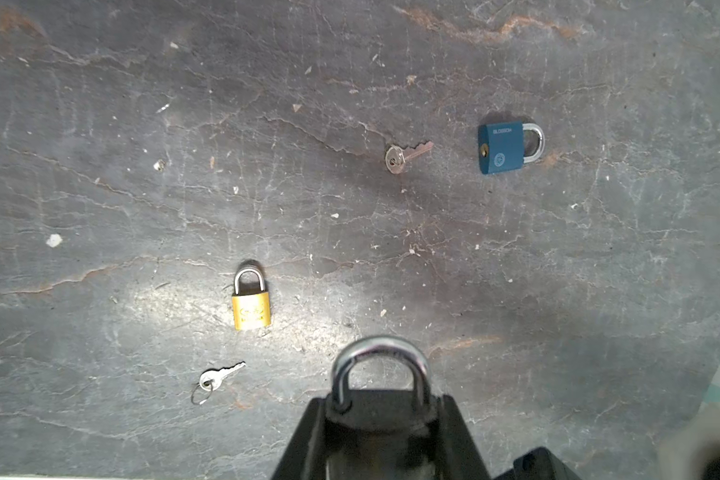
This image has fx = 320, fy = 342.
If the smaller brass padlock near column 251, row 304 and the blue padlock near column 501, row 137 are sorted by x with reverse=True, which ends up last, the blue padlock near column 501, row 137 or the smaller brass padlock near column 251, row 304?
The smaller brass padlock
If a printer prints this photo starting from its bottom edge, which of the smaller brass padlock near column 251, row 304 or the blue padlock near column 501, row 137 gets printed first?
The smaller brass padlock
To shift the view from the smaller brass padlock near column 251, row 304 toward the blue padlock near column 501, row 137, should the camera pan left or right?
Right
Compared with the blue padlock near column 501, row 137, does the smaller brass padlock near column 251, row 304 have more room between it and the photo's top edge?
Yes
